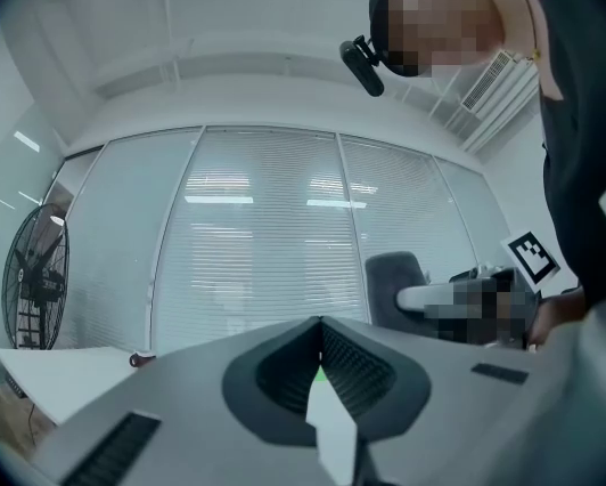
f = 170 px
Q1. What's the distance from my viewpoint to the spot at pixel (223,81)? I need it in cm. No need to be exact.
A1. 134 centimetres.

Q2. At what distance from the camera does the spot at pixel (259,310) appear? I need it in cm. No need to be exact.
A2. The depth is 75 centimetres.

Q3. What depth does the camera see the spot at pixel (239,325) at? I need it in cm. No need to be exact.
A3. Somewhere near 72 centimetres.

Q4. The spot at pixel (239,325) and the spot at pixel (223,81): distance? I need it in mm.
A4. roughly 2314 millimetres

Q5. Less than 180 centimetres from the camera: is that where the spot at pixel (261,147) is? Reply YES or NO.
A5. YES.

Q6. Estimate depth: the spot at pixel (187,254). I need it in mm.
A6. About 779 millimetres from the camera.

